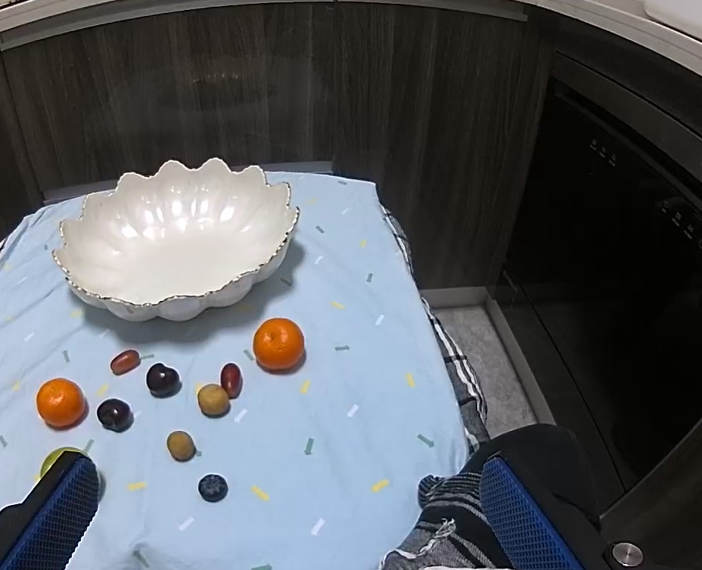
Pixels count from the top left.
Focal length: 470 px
What is the distance between the camera and the surface at 633,183?
A. 307 mm
B. 607 mm
B

Please tell me the depth of the surface at 137,497 as seen from the camera.
A. 310 mm
B. 120 mm
C. 193 mm
D. 499 mm
A

If I drew a straight line from the surface at 326,494 to the surface at 633,183, how long would it be?
A. 617 mm
B. 1311 mm
C. 290 mm
A

If you measured straight from the surface at 137,497 to the surface at 187,75 with a ruler, what would you get?
A. 1341 mm
B. 337 mm
C. 672 mm
D. 169 mm
C

Along the viewing direction, how far away is the surface at 416,472?
A. 352 mm
B. 36 mm
C. 165 mm
D. 77 mm
A

How much further from the lens than the surface at 326,494 is the surface at 187,75?
A. 561 mm
B. 253 mm
C. 170 mm
D. 377 mm
D

